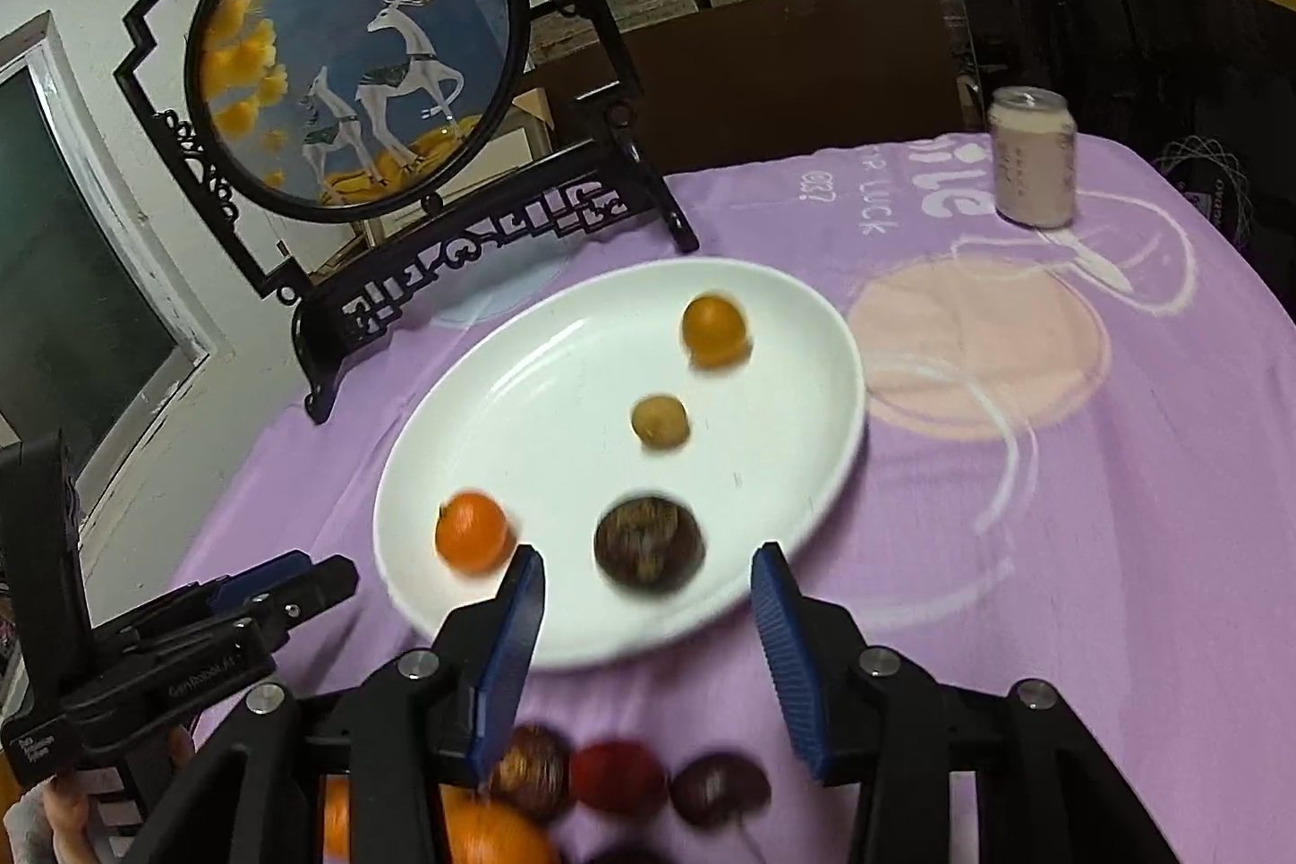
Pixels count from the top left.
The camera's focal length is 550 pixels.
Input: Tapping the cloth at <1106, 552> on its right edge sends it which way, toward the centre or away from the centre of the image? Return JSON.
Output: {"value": "toward the centre"}
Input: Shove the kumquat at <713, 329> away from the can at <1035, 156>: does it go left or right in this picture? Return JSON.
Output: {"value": "left"}
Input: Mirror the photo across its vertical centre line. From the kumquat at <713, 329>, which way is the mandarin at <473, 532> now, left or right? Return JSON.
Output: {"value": "right"}
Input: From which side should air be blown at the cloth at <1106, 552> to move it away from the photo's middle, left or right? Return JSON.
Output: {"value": "left"}
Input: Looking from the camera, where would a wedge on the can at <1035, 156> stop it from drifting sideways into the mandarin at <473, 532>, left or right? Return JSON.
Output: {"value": "left"}
